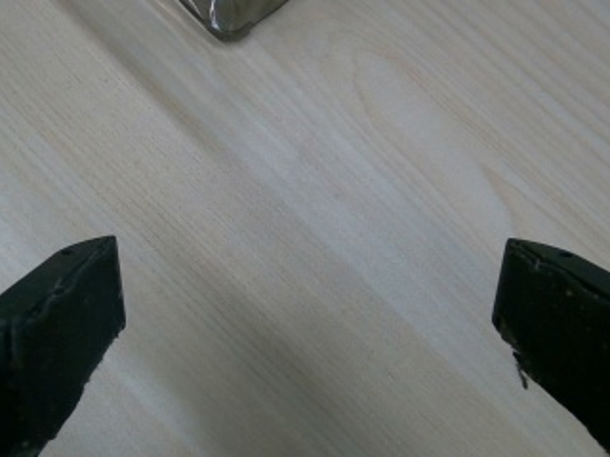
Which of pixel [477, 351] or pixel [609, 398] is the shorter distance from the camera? pixel [609, 398]
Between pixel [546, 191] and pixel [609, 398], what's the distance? 12.8 cm
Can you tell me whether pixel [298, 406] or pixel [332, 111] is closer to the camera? pixel [298, 406]
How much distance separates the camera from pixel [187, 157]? 14.9 cm
